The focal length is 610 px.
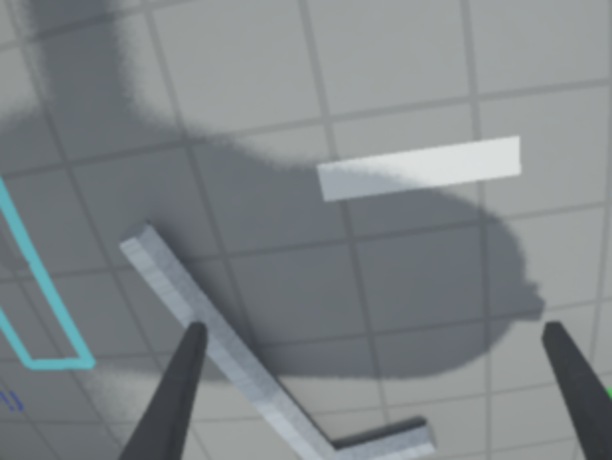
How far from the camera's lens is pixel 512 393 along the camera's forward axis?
0.138m

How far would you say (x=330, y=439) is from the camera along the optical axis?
0.151 meters

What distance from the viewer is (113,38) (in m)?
0.096

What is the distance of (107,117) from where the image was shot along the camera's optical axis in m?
0.104

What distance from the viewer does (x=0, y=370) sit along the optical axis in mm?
148

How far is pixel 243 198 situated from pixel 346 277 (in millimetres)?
26

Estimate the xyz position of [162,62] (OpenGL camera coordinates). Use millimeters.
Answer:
(-24, 28, -98)

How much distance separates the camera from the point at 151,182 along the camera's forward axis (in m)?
0.111

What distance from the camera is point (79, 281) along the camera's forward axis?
127 mm

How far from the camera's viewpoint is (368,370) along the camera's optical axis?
136 millimetres

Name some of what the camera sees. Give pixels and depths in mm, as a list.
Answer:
- hex key (257, 376): 130 mm

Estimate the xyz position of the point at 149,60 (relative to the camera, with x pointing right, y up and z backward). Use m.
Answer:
(-0.026, 0.028, -0.098)
